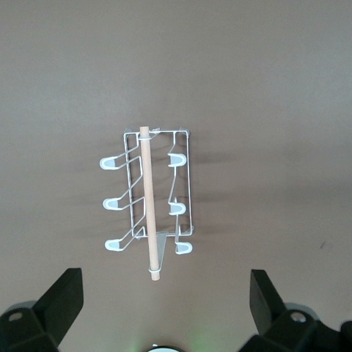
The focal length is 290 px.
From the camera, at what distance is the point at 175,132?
590 millimetres

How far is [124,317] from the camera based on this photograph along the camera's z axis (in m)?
0.681

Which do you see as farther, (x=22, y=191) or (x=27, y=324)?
(x=22, y=191)

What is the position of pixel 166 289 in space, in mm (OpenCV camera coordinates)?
(-21, 265, 662)

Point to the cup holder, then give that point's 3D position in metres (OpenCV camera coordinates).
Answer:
(175, 208), at (0.000, 0.053, 0.459)

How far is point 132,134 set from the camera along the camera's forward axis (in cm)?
59.2

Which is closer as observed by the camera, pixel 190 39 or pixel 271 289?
pixel 271 289

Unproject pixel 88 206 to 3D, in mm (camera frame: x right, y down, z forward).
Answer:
(-193, 67, 632)

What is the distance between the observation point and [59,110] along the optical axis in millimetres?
594

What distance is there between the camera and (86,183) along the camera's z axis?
62.2 cm

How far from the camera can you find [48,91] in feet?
1.930

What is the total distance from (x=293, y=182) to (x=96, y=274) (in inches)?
19.34

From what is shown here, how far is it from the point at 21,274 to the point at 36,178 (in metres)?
0.236

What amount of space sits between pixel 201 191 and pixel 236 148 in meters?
0.116

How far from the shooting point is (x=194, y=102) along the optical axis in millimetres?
579

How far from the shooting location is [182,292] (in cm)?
66.2

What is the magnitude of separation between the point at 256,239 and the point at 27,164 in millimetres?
527

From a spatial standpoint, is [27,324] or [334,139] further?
[334,139]
